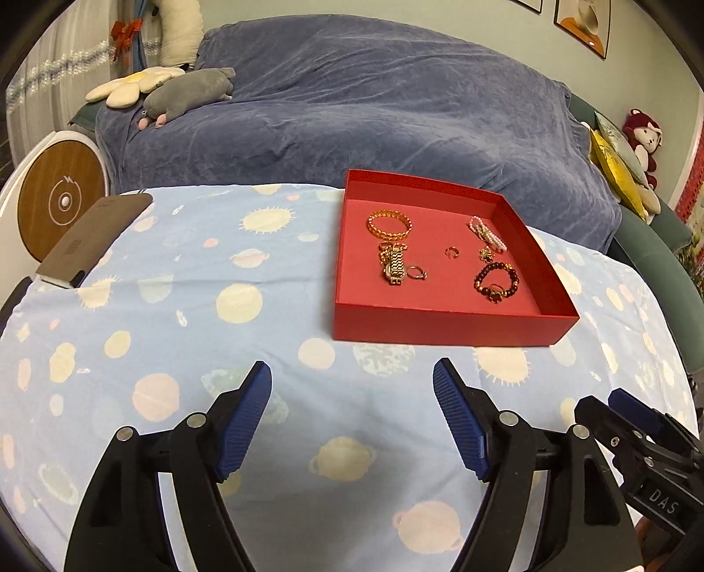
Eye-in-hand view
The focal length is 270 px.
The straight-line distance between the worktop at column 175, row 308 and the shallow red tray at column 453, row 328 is 0.250 m.
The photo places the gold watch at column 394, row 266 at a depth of 0.268 m.
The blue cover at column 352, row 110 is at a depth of 0.788 m.
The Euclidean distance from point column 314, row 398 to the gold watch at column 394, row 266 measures 0.148 m.
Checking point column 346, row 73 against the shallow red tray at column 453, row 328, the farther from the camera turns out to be point column 346, row 73.
